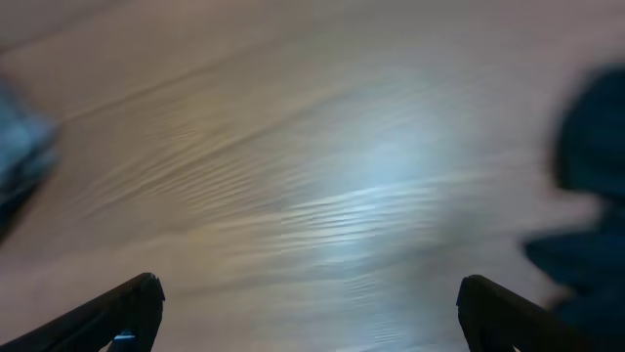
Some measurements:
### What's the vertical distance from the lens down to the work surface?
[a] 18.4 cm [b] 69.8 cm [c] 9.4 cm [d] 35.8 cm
[d] 35.8 cm

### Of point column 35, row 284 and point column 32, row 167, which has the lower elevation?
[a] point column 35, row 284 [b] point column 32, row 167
[a] point column 35, row 284

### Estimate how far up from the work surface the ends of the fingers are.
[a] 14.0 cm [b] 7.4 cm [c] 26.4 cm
[c] 26.4 cm

